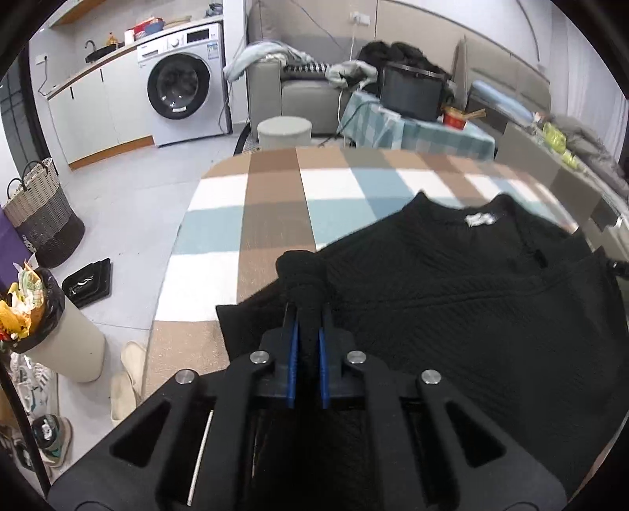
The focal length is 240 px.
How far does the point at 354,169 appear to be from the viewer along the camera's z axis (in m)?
0.331

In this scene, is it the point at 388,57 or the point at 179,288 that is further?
the point at 388,57

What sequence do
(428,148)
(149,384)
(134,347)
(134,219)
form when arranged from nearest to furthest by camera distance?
(149,384) → (134,347) → (428,148) → (134,219)

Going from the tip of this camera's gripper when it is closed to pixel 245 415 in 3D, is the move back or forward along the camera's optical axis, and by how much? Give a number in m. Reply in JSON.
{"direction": "back", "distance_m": 0.077}

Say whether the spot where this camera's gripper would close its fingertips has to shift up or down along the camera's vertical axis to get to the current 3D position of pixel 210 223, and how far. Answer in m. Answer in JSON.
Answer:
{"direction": "up", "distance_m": 0.063}

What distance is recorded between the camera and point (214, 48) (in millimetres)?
1176

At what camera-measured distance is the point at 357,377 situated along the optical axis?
7.3cm

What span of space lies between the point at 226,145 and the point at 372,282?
1.741m

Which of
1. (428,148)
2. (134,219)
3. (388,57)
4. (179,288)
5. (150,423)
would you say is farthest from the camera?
(388,57)

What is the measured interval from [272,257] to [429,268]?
0.147 m

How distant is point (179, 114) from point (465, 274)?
1.943 m

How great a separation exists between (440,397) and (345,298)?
129 millimetres

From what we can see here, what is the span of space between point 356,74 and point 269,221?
61.57 inches

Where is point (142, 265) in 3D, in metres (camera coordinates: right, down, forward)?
(-0.706, 0.071, 0.887)

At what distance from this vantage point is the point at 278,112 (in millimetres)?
1412

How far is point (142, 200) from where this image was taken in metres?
1.195

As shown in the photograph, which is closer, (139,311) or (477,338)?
(477,338)

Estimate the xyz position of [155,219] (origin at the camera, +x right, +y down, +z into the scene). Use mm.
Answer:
(-776, -158, 1087)

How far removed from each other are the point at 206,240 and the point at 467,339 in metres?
0.260

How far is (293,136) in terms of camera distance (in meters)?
1.146

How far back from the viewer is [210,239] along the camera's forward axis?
0.779ft

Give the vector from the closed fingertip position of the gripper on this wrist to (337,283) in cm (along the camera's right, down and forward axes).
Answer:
(2.7, -0.7, 6.6)

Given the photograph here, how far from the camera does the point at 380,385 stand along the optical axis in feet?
0.211

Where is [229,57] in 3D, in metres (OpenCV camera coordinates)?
(-0.540, -1.379, 1.279)

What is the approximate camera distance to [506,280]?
180mm

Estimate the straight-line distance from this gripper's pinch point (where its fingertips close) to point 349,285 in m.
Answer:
0.074

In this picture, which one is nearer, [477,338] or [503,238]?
[477,338]
